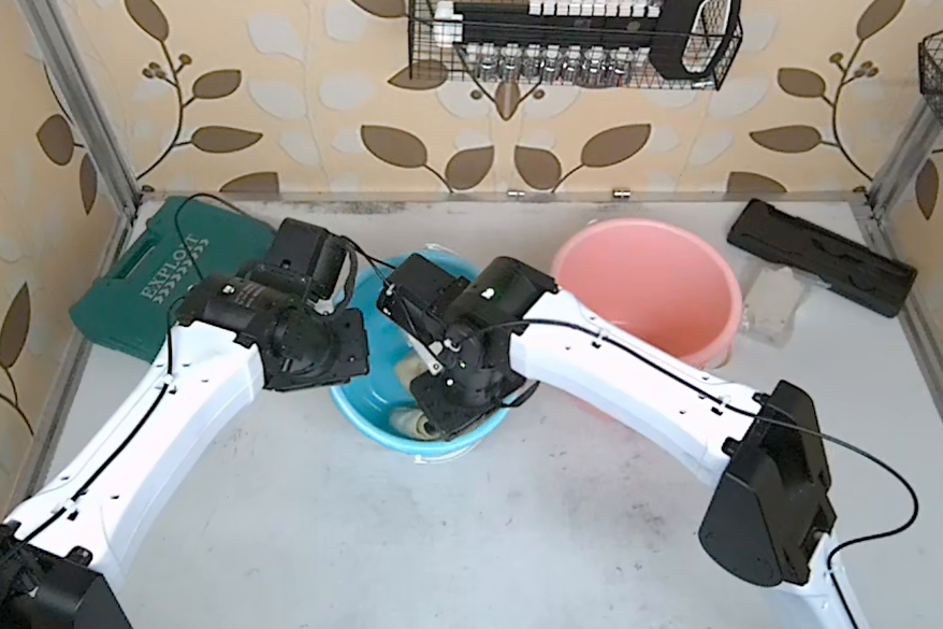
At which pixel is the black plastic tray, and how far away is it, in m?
(879, 283), 1.092 m
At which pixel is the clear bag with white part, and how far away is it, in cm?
(771, 311), 105.1 cm
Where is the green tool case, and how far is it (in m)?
(185, 243), 1.099 m
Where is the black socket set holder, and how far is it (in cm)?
(686, 24), 84.6 cm
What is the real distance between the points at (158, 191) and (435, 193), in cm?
44.7
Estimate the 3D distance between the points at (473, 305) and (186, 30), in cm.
66.5
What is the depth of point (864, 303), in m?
1.084
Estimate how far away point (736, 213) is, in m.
1.195
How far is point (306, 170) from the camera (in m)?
1.233
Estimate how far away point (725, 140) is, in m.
1.186
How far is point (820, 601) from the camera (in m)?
0.579
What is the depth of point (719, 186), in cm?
125.1
